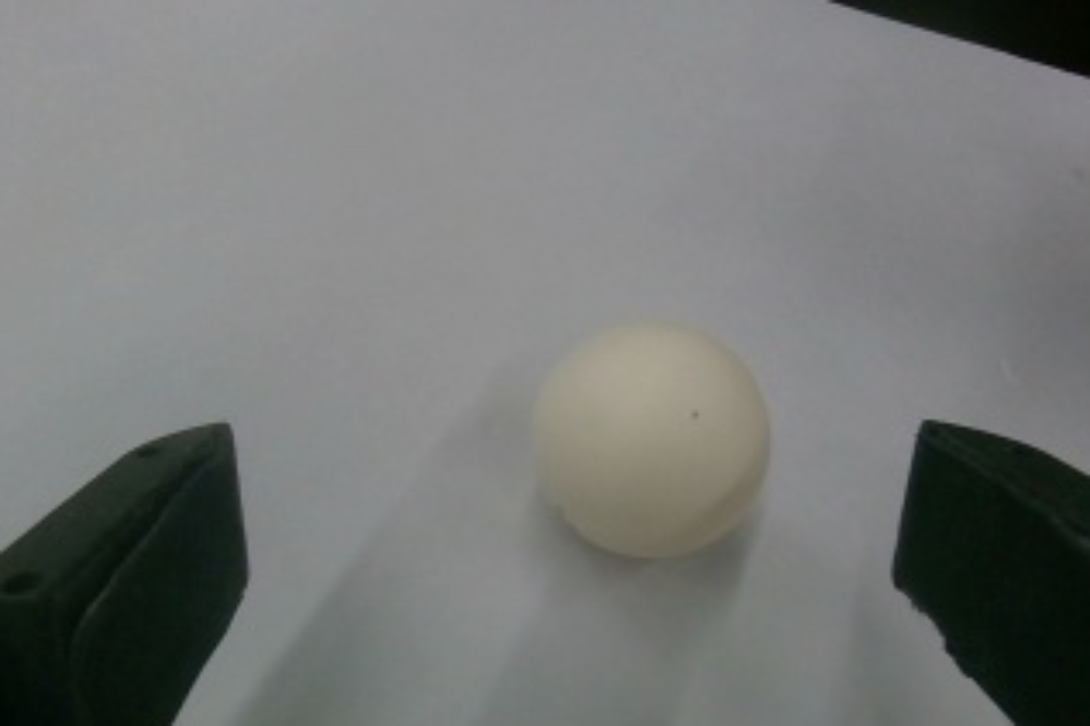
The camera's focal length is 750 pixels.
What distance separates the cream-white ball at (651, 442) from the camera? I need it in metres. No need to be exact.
Somewhere near 0.11 metres.
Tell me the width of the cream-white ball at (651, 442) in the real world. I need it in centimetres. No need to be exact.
I'd say 4 centimetres.
